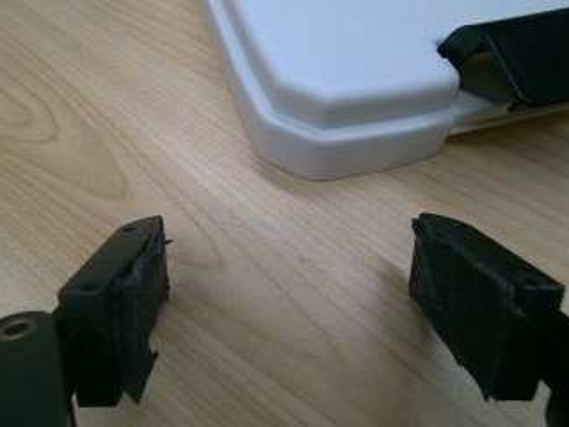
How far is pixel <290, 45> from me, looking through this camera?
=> 11.4 cm
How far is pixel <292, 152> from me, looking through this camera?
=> 11.7 cm
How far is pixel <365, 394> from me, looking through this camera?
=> 9.5 cm
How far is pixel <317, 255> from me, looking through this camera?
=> 11.2 cm
